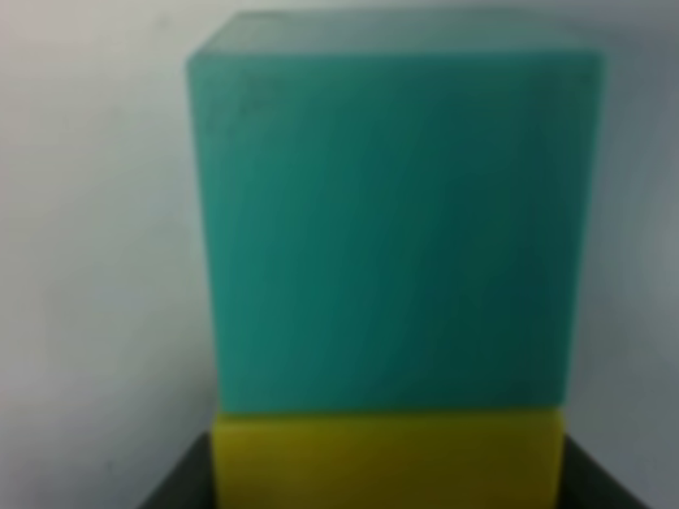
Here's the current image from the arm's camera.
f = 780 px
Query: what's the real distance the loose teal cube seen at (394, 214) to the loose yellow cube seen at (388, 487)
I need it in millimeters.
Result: 38 mm.
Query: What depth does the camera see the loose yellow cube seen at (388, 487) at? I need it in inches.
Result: 4.0 in.
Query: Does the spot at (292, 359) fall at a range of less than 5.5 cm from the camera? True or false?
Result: False.
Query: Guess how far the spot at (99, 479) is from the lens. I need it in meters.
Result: 0.108 m.
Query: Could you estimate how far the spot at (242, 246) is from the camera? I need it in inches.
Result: 3.4 in.
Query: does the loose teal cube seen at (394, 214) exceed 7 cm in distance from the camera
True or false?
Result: True.
